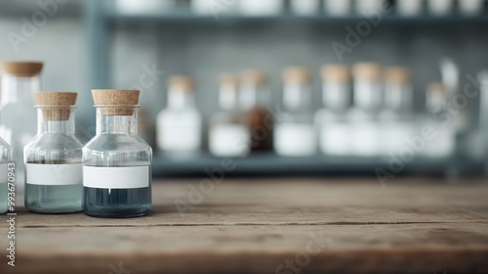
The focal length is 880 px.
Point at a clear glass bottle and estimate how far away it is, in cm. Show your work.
Location: (116, 159)
Edge pixels: (116, 90), (117, 216)
Span in pixels = √((117 − 116)² + (216 − 90)²) = 126 px
Actual span ≈ 13.1 cm
Depth = focal length × actual span ÷ span in pixels = 880 × 13.1 ÷ 126 = 91.5 cm
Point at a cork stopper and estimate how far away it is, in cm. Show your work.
Location: (115, 101)
Edge pixels: (93, 99), (138, 103)
Span in pixels = √((138 − 93)² + (103 − 99)²) = 45 px
Actual span ≈ 4.7 cm
Depth = focal length × actual span ÷ span in pixels = 880 × 4.7 ÷ 45 = 91.9 cm
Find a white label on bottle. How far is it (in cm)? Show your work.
Location: (116, 177)
Edge pixels: (83, 177), (148, 177)
Span in pixels = 148 − 83 = 65 px
Actual span ≈ 6.7 cm
Depth = focal length × actual span ÷ span in pixels = 880 × 6.7 ÷ 65 = 90.7 cm
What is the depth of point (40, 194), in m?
0.946
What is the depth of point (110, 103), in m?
0.919
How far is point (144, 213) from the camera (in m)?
0.943
